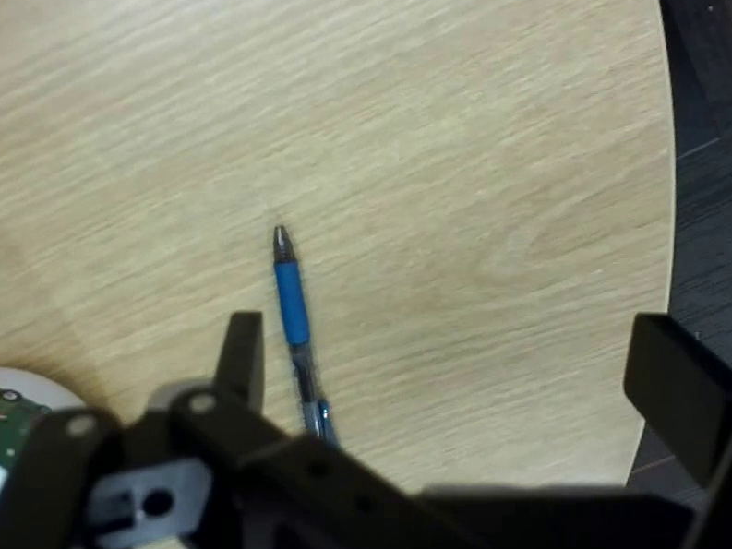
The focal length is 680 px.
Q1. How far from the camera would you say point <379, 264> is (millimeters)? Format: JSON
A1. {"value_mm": 312}

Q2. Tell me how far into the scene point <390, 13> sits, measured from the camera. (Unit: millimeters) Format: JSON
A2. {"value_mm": 280}

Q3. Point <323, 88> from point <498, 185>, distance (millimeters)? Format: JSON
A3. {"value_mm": 87}

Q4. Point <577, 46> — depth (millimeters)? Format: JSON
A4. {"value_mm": 284}

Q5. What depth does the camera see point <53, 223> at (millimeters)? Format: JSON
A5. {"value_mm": 306}

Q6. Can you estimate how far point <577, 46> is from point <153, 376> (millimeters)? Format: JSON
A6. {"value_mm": 244}

